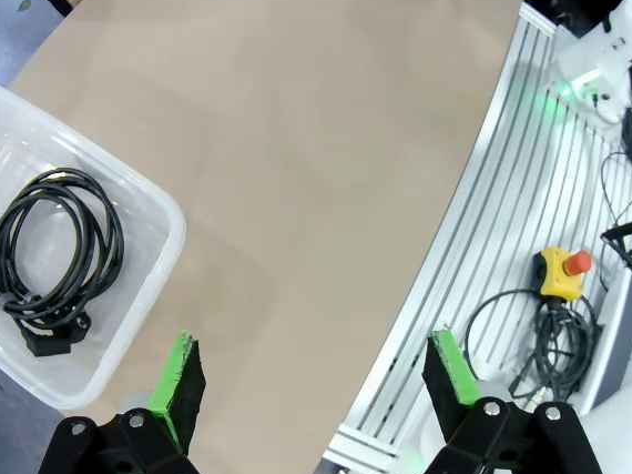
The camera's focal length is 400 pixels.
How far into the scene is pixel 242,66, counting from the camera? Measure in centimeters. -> ~46 centimeters
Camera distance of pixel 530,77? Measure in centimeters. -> ~72 centimeters
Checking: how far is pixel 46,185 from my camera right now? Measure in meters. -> ~0.36 meters
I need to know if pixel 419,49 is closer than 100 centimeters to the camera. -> Yes
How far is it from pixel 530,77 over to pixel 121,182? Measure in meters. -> ~0.80 meters
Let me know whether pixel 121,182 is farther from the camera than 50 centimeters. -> No
